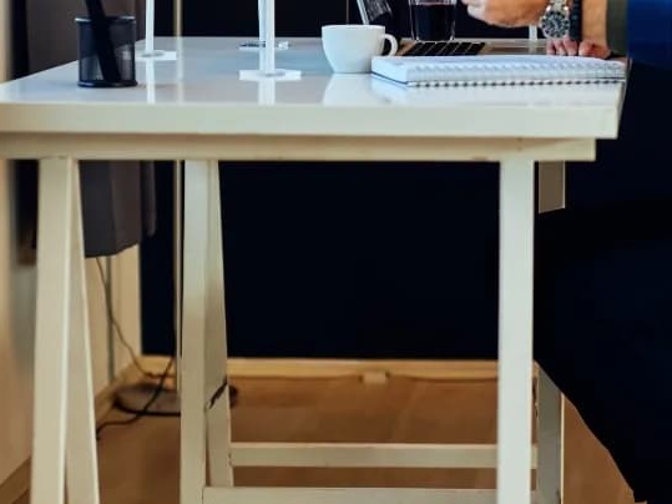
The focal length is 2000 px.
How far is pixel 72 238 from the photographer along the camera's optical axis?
93.3 inches

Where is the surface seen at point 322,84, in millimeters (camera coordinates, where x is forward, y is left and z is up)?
(2413, 16, 202)

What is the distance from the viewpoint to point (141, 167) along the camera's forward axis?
3571 mm

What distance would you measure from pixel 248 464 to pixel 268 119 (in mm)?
1324

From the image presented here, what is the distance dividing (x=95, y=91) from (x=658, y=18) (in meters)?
0.68

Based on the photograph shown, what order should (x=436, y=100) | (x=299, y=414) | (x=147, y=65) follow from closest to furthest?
(x=436, y=100), (x=147, y=65), (x=299, y=414)

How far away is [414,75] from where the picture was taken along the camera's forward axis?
89.8 inches

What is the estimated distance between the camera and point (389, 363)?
439cm

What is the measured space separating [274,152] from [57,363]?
1.14ft

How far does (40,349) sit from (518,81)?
62 centimetres

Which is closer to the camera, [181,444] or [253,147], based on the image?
[253,147]

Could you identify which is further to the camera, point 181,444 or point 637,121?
point 637,121

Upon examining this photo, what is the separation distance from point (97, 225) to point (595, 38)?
119cm

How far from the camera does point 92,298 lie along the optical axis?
412 cm

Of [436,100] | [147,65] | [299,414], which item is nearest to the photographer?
[436,100]

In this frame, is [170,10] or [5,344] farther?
[170,10]

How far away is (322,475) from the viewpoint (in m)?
3.64

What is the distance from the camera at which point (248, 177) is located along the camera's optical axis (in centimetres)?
437

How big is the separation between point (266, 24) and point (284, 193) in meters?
1.79

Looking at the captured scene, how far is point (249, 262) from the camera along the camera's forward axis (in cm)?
442

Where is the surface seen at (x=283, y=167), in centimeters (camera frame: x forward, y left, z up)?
(437, 11, 18)

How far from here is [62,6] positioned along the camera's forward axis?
3326 millimetres

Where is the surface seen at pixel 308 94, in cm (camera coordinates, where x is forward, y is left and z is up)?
(228, 3, 18)
